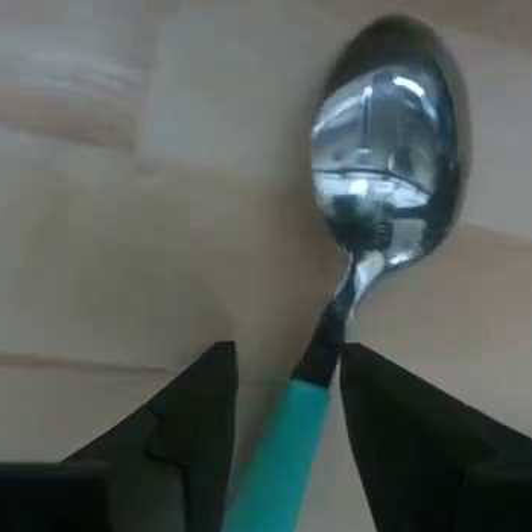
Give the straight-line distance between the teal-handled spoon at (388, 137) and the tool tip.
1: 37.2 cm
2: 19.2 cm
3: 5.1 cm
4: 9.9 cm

3

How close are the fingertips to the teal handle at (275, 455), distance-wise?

2.0 cm

